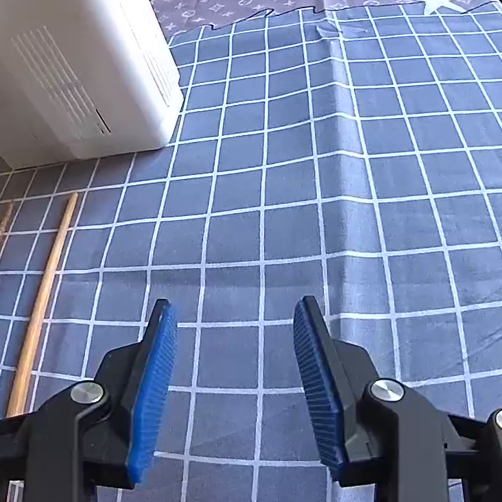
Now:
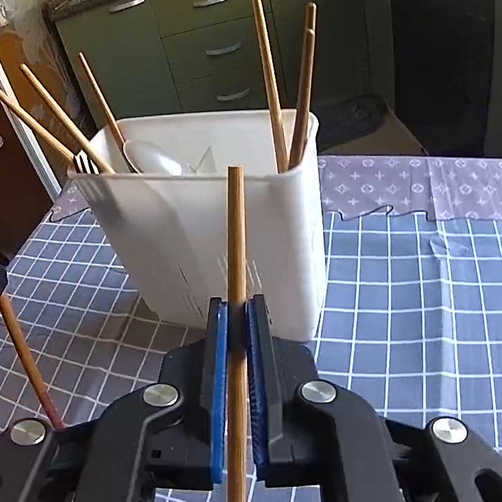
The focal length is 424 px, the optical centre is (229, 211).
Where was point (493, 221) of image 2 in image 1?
[398, 5]
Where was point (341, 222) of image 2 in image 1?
[211, 32]
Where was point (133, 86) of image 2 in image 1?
hidden
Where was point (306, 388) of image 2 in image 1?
on the gripper
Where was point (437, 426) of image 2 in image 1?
on the gripper
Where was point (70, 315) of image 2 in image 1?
out of view
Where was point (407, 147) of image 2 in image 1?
hidden
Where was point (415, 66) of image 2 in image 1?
out of view
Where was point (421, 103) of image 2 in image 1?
out of view
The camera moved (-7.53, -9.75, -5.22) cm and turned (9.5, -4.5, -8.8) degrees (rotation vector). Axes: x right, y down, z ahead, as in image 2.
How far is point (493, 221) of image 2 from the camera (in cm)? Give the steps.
Match in image 1: (398, 5)
Lens distortion: too large to triangulate
Estimated depth ~ 34.2 cm
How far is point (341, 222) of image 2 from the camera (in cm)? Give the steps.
Match in image 1: (211, 32)
Lens distortion: too large to triangulate
Estimated depth ~ 38.5 cm
